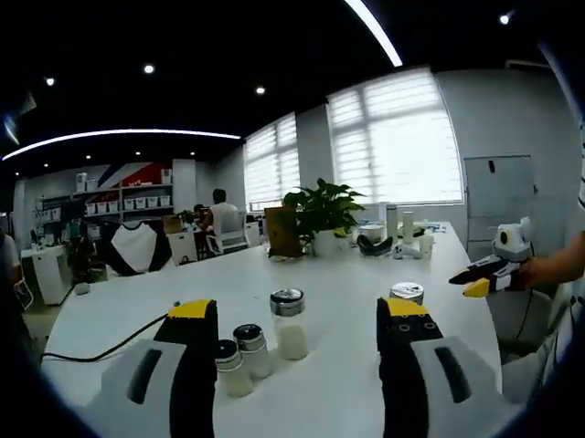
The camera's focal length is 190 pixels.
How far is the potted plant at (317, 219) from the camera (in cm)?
88.1
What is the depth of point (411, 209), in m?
1.955
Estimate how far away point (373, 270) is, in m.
0.629
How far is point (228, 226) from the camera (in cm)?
249.7
